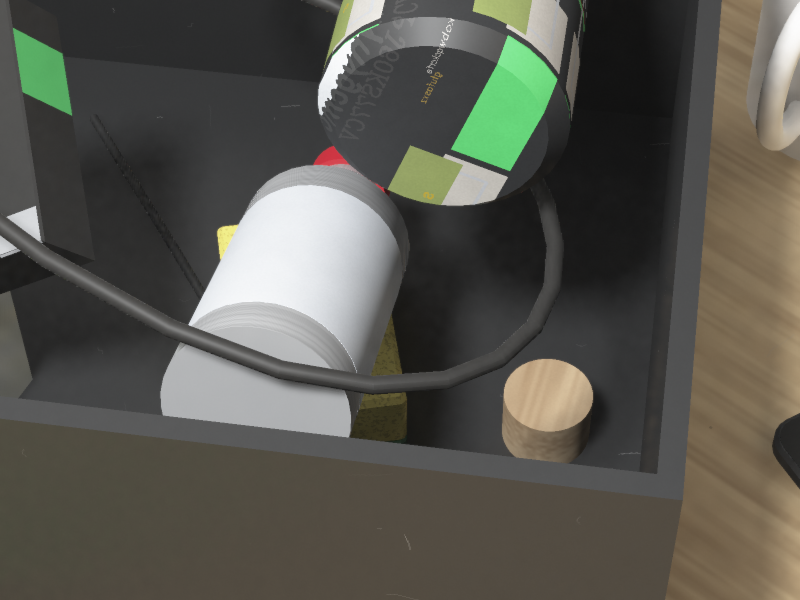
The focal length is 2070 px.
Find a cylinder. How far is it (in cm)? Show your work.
Location: (547, 411)
Edges: (503, 405), (590, 414)
Size in the image = sqrt((590 - 503)^2 + (414 - 405)^2) = 87 px
Actual size ≈ 3.0 cm
Distance = focal length * actual size / size in the image = 2070 * 3.0 / 87 = 71.4 cm
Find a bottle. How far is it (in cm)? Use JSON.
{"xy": [296, 301], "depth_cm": 62.8}
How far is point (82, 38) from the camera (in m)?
0.86
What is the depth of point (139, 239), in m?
0.81
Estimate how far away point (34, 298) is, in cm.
79.1
